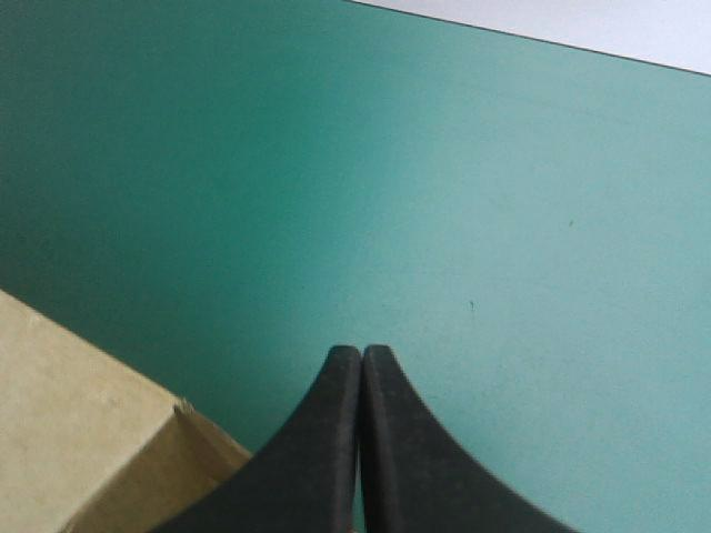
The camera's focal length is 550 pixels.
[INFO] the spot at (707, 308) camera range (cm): 34.6
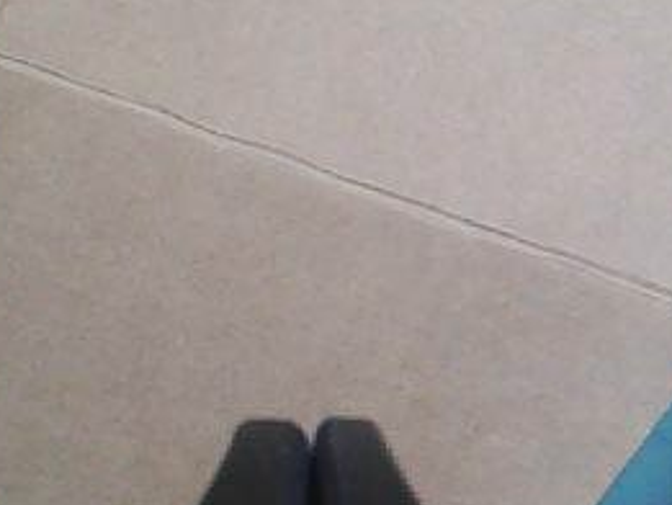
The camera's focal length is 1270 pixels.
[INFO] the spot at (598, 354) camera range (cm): 28.3
